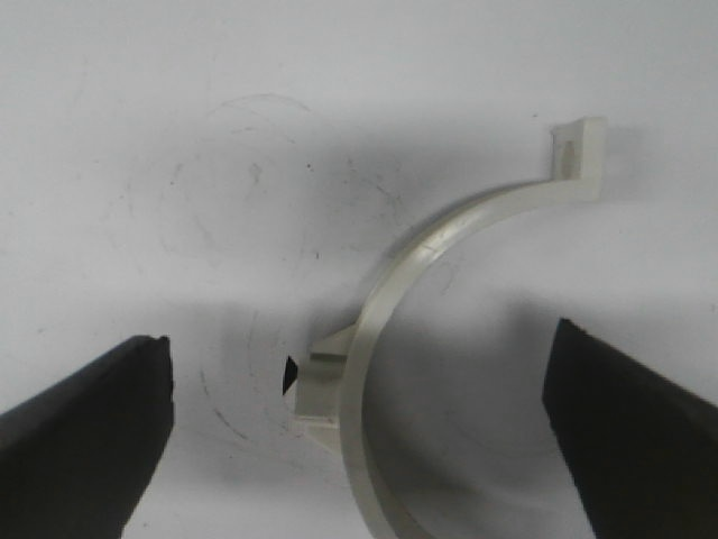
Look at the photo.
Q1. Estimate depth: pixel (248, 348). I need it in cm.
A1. 15.8 centimetres, roughly.

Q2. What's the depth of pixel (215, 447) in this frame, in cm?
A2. Depth: 15.9 centimetres.

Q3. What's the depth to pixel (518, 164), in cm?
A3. I'd say 15.5 centimetres.

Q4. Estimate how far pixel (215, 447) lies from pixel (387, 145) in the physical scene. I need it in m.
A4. Roughly 0.099 metres in a straight line.

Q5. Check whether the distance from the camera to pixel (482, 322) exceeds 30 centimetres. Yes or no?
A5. no

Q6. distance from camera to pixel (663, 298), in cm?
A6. Around 15.5 centimetres.

